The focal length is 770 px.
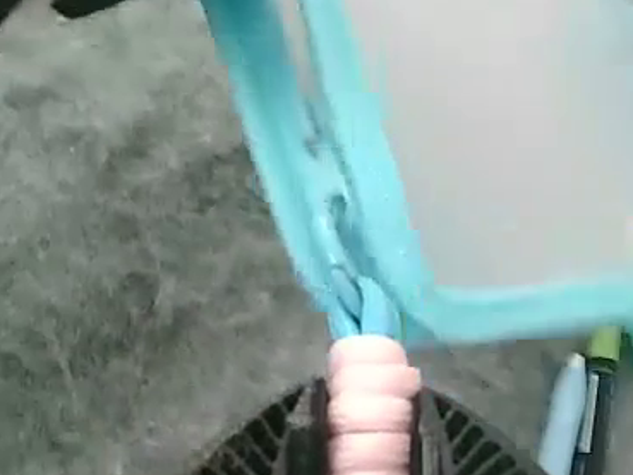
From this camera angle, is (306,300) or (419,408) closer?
(419,408)

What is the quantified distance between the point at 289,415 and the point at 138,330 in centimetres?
14.0

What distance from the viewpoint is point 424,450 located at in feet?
0.387

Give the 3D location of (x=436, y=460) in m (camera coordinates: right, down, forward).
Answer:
(0.018, 0.034, 0.114)

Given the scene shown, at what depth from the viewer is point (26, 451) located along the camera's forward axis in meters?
0.237

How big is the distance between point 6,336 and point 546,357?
0.176 metres

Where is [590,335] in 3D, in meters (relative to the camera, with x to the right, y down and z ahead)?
(0.101, 0.036, 0.273)

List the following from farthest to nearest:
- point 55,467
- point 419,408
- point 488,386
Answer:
point 488,386 > point 55,467 > point 419,408

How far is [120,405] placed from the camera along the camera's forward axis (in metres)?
0.244

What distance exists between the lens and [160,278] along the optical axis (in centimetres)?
25.9

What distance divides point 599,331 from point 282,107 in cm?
15.6

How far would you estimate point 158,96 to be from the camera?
282mm

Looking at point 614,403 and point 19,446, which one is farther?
point 614,403

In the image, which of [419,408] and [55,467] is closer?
[419,408]

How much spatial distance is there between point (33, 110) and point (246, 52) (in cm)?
11.7

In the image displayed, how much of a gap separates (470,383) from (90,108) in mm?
159

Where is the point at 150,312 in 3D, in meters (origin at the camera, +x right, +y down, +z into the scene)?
(-0.052, 0.024, 0.255)

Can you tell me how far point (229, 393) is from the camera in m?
0.249

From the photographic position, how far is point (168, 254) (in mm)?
263

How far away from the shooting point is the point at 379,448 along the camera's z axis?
12.5 cm

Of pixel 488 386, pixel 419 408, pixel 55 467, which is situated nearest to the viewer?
pixel 419 408

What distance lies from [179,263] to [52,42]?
0.089m

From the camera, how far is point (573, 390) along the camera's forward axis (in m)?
0.258
